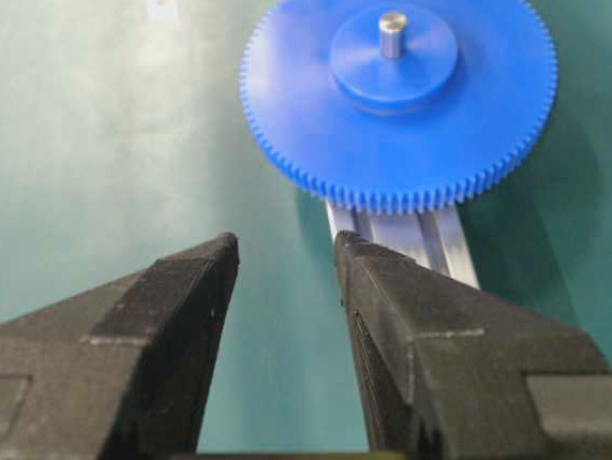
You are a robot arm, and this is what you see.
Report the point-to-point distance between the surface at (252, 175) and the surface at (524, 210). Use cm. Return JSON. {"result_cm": 14.2}
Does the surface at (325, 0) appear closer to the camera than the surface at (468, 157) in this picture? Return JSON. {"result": false}
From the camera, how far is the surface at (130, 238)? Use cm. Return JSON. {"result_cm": 36.7}
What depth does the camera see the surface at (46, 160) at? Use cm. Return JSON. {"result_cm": 39.8}
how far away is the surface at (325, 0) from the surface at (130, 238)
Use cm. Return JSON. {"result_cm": 16.0}
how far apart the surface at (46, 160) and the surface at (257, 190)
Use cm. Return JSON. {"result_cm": 12.8}
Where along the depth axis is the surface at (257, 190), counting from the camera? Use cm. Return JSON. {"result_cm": 37.1}
